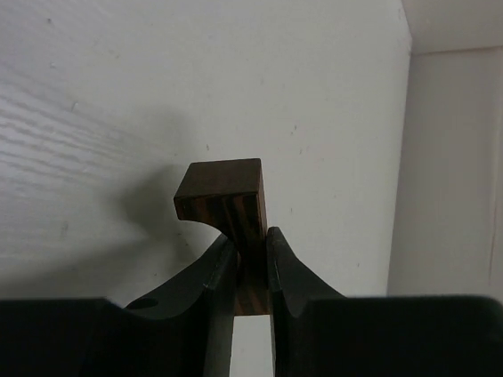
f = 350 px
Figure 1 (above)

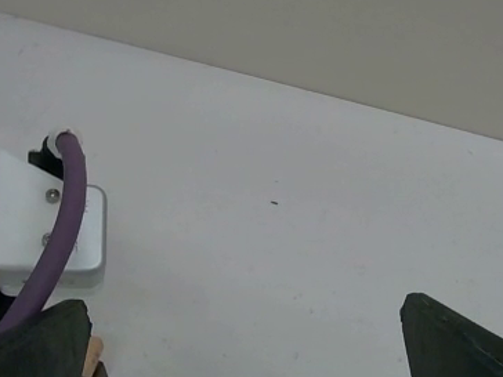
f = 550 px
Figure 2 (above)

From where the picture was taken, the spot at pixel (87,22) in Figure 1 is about 0.116 m away.
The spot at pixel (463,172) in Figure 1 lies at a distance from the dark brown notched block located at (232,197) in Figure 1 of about 0.575 m.
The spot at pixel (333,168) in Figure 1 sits 0.320 m from the camera.
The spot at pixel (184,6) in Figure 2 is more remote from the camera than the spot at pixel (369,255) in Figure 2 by 0.140 m.
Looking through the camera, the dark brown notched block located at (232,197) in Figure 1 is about 0.114 m away.
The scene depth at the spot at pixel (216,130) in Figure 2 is 0.624 m.
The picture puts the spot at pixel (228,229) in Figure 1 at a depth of 0.123 m.
